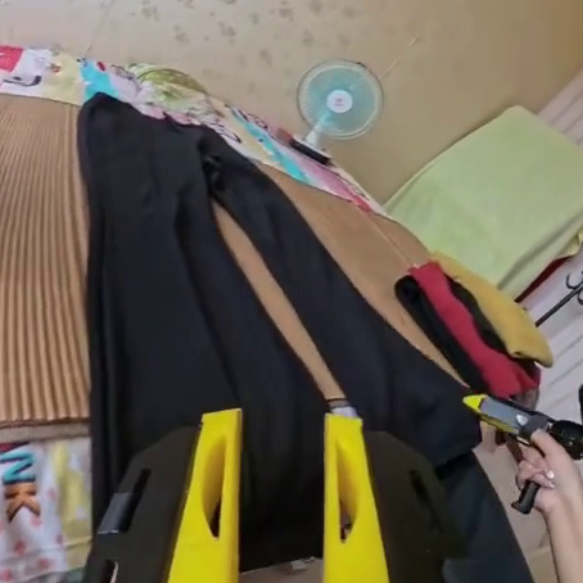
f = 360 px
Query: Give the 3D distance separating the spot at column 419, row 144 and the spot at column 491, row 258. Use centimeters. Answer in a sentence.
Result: Measured point to point, the spot at column 419, row 144 and the spot at column 491, row 258 are 91.5 cm apart.
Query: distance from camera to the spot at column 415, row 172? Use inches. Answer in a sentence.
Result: The estimated depth of the spot at column 415, row 172 from the camera is 102.2 in.
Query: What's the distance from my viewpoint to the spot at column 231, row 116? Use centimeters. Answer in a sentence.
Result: Along the camera's viewing axis, the spot at column 231, row 116 is 159.3 cm out.
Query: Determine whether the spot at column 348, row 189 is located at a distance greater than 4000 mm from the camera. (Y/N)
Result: N
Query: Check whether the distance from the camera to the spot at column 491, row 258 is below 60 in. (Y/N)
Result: N
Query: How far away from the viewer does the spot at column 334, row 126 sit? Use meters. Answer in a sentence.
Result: The camera sees the spot at column 334, row 126 at a depth of 1.739 m.
